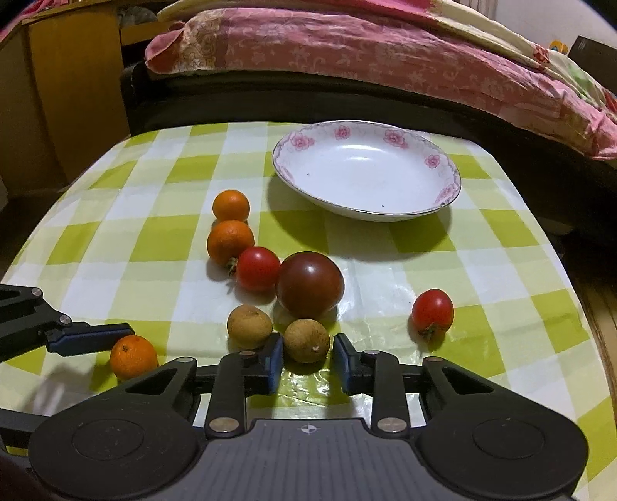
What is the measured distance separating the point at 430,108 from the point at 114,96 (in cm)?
88.0

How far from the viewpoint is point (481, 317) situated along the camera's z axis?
0.184m

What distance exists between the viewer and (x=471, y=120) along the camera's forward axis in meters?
0.335

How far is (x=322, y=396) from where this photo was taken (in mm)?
152

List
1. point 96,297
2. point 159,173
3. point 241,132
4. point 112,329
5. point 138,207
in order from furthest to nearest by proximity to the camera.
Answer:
1. point 241,132
2. point 159,173
3. point 138,207
4. point 96,297
5. point 112,329

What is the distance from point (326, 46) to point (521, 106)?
31.2 centimetres

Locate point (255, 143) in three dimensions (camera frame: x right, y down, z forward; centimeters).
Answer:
(-7.1, -16.3, 33.4)

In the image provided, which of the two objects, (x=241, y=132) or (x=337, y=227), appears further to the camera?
(x=241, y=132)

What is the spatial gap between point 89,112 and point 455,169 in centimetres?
90.4

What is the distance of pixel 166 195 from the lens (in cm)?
26.5

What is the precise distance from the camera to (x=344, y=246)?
0.749 ft

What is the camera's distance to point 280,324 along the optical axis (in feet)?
0.598

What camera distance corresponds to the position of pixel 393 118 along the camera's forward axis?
35.6cm

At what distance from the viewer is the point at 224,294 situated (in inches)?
7.66

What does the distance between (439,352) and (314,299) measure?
91 mm

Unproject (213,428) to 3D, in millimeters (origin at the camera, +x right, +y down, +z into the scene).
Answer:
(-21, 34, 52)

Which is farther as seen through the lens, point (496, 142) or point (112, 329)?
point (496, 142)

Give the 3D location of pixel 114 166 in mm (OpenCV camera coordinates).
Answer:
(-267, -143, 304)

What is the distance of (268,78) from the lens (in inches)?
13.48

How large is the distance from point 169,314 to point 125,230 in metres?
0.118

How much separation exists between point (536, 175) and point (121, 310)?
2.014ft

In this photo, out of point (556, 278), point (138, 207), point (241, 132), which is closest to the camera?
point (556, 278)

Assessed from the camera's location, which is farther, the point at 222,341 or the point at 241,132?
the point at 241,132
